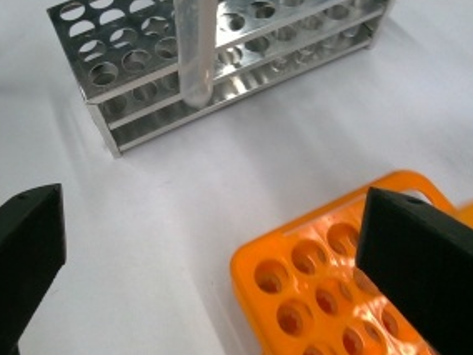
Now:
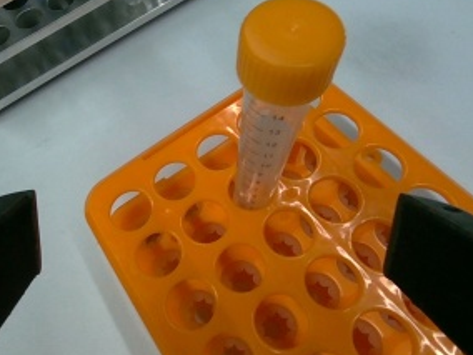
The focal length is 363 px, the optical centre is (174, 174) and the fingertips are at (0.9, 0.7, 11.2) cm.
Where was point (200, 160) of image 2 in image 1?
[331, 244]
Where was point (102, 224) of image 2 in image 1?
[247, 282]
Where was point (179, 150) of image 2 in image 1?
[312, 231]
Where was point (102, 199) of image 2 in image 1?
[247, 260]
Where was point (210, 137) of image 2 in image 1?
[340, 225]
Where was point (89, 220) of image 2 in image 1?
[234, 275]
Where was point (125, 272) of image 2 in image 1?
[267, 328]
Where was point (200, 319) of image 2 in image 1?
out of view
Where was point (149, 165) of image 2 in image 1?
[287, 239]
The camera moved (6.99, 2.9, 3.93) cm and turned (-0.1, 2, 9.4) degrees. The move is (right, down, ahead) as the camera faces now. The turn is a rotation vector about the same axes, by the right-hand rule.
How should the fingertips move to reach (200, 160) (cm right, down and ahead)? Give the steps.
Same point in image 1: (331, 244)
Lens distortion: small
Without the rotation = (331, 244) rotated by (0.1, -2, -9.4) degrees = (325, 217)
Shift in x = 325 - 200 = 125 px
Pixels from centre = 325 - 174 = 151 px
Depth = (focal length * move right - pixels from centre * move ahead) / shift = (363 * 6.99 - 151 * 3.93) / 125 = (2537.37 - 593.43) / 125 = 1943.94 / 125 = 15.6 cm
Right of the camera = (x - centre x) * depth / focal length = (200 - 174) * 15.6 / 363 = 1.1 cm
Down from the camera = (y - centre y) * depth / focal length = (160 - 174) * 15.6 / 363 = -0.6 cm
Offset = (right, down, depth) - fingertips = (1.1, -0.6, 15.6) - (0.9, 0.7, 11.2) = (0.2, -1.3, 4.4) cm
Would the fingertips close on that exact spot? no
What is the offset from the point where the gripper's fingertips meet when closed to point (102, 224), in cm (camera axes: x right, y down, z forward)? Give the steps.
Same point in image 1: (247, 282)
Lens distortion: small
Without the rotation = (247, 282) rotated by (0.1, -2, -9.4) degrees = (250, 268)
Shift in x = 250 - 102 = 148 px
Pixels from centre = 250 - 174 = 76 px
Depth = (focal length * move right - pixels from centre * move ahead) / shift = (363 * 6.99 - 76 * 3.93) / 148 = (2537.37 - 298.68) / 148 = 2238.69 / 148 = 15.1 cm
Right of the camera = (x - centre x) * depth / focal length = (102 - 174) * 15.1 / 363 = -3.0 cm
Down from the camera = (y - centre y) * depth / focal length = (224 - 174) * 15.1 / 363 = 2.1 cm
Offset = (right, down, depth) - fingertips = (-3.0, 2.1, 15.1) - (0.9, 0.7, 11.2) = (-3.9, 1.4, 3.9) cm
Would the fingertips close on that exact spot? no
